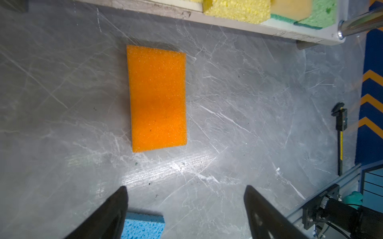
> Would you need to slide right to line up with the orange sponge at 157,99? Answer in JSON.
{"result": false}
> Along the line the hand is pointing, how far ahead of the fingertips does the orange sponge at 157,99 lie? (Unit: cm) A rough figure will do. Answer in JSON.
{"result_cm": 10}
